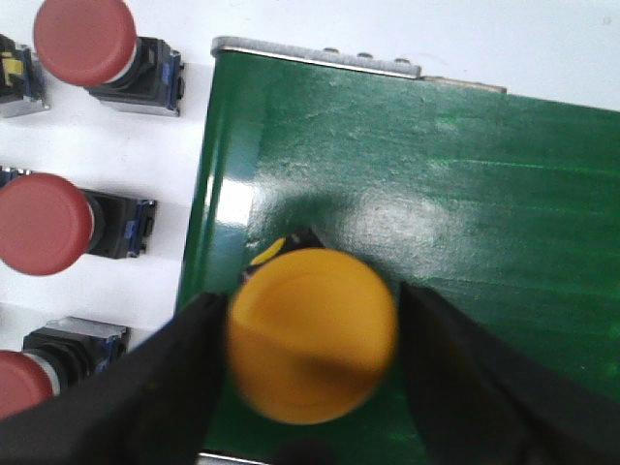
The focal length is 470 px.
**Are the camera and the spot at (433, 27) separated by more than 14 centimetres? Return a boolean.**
true

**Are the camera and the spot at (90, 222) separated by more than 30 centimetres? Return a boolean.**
false

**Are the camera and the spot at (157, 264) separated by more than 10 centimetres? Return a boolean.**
true

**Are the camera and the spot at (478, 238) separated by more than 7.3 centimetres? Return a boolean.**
true

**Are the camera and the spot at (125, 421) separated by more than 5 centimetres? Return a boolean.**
true

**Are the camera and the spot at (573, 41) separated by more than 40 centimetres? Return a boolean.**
false

